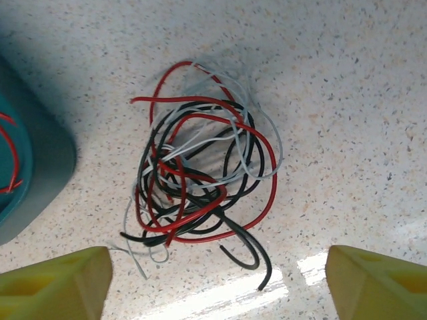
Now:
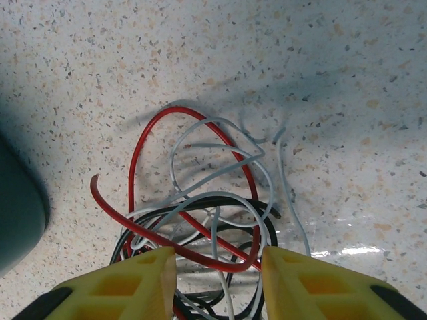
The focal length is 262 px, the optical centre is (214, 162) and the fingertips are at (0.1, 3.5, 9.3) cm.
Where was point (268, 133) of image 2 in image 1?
[239, 71]
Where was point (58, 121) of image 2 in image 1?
[93, 86]
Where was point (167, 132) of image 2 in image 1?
[175, 80]
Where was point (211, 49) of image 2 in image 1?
[201, 28]
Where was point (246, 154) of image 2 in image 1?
[228, 86]
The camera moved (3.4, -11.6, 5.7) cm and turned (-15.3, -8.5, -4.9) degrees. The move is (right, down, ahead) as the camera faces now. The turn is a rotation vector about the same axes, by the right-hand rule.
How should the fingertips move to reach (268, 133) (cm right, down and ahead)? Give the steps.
Match in image 1: (239, 71)
Lens distortion: small
Corrected for the turn = (239, 71) rotated by (15.3, 8.5, 4.9) degrees = (299, -17)
Disparity in y = -17 − 133 = -150 px
Pixels from centre = -17 − 162 = -179 px
Depth = (focal length × move down − pixels from centre × move ahead) / disparity = (262 × (-11.6) − (-179) × 5.7) / (-150) = (-3039.2 − (-1020.3)) / (-150) = -2018.9 / (-150) = 13.5 cm
Right of the camera = (x − centre x) × depth / focal length = (268 − 214) × 13.5 / 262 = 2.8 cm
Down from the camera = (y − centre y) × depth / focal length = (133 − 162) × 13.5 / 262 = -1.5 cm
From the fingertips = (right, down, depth) − fingertips = (2.8, -1.5, 13.5) − (0.1, 3.5, 9.3) = (2.7, -5.0, 4.2) cm
Between the fingers? no
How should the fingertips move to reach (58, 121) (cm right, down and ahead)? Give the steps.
Match in image 1: (93, 86)
Lens distortion: small
Corrected for the turn = (93, 86) rotated by (15.3, 8.5, 4.9) degrees = (136, -1)
Disparity in y = -1 − 121 = -122 px
Pixels from centre = -1 − 162 = -163 px
Depth = (focal length × move down − pixels from centre × move ahead) / disparity = (262 × (-11.6) − (-163) × 5.7) / (-122) = (-3039.2 − (-929.1)) / (-122) = -2110.1 / (-122) = 17.3 cm
Right of the camera = (x − centre x) × depth / focal length = (58 − 214) × 17.3 / 262 = -10.3 cm
Down from the camera = (y − centre y) × depth / focal length = (121 − 162) × 17.3 / 262 = -2.7 cm
From the fingertips = (right, down, depth) − fingertips = (-10.3, -2.7, 17.3) − (0.1, 3.5, 9.3) = (-10.4, -6.2, 8.0) cm
Between the fingers? no
